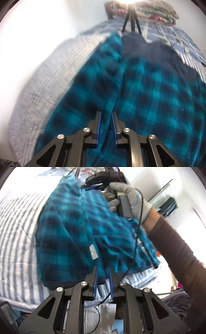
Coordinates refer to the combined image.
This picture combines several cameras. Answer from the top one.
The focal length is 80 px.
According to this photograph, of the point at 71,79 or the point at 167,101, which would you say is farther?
the point at 71,79

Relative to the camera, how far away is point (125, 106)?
0.157 m

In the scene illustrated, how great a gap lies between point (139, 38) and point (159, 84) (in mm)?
220

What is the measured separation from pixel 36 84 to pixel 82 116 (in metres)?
0.273

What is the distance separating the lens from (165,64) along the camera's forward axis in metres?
0.204

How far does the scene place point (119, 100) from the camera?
164mm

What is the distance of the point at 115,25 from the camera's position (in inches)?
21.41

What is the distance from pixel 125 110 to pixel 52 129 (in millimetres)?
160

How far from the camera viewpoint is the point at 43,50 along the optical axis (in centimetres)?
35.9

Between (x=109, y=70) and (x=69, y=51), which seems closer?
(x=109, y=70)

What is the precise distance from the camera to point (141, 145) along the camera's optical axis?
5.7cm

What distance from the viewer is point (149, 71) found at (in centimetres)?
19.9

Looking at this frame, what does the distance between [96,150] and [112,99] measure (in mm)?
102

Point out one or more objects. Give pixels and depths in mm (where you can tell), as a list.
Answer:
- folded floral blanket (145, 9)
- black tripod (131, 22): 325 mm

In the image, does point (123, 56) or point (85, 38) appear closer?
point (123, 56)

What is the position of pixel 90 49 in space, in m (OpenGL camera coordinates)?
(-0.053, 0.140, -0.322)

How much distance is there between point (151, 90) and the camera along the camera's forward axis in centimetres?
16.9

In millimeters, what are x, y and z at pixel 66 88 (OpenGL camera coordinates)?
(-101, -14, -221)
